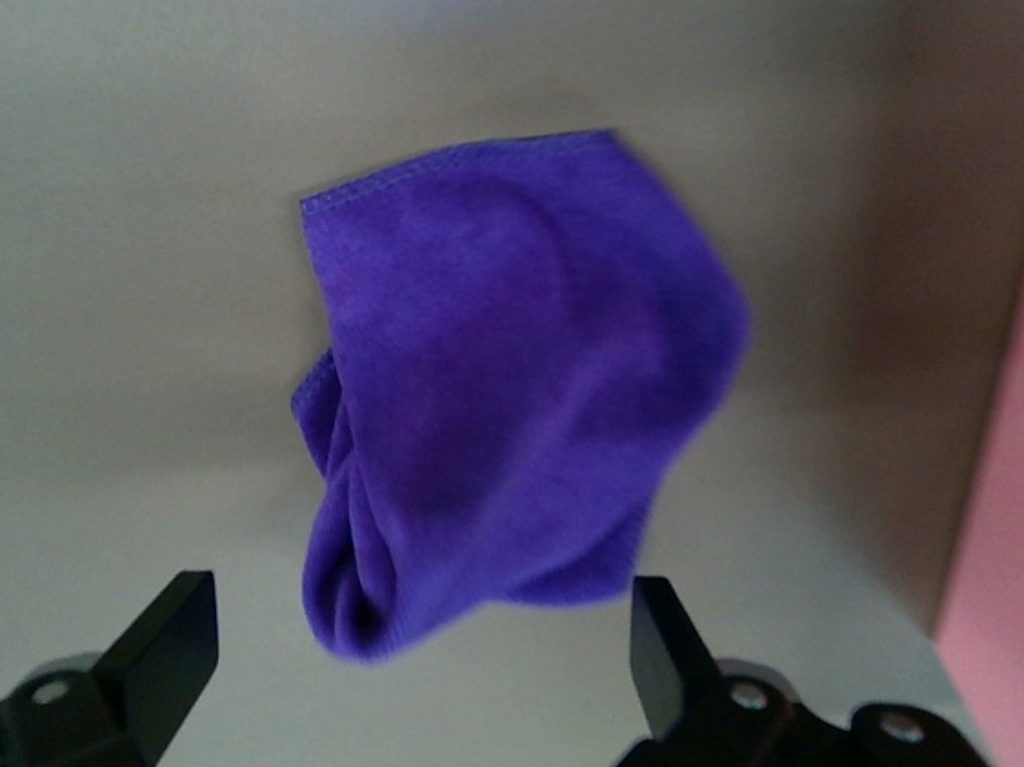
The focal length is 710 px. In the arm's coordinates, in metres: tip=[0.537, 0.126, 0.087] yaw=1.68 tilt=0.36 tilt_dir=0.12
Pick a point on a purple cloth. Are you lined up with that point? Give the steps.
Purple cloth: at (512, 395)
Spot straight below the gripper: (438, 450)
Gap right in the image ≈ 0.023 m
Gap up in the image ≈ 0.011 m
Image right, in the arm's axes = (cos(yaw), sin(yaw)) = (cos(1.68), sin(1.68)) = (-0.109, 0.994)
Image up, in the arm's axes = (-sin(yaw), cos(yaw)) = (-0.994, -0.109)
Move = gap right · image right + gap up · image up = 0.023 · (-0.109, 0.994) + 0.011 · (-0.994, -0.109) = (-0.013, 0.022) m
New position = tip + move = (0.537, 0.126) + (-0.013, 0.022) = (0.524, 0.148) m
Distance to move = √((-0.013)² + 0.022²) = 0.026 m
Lined up (within 0.02 m)? 0.026 ≥ 0.02, so no
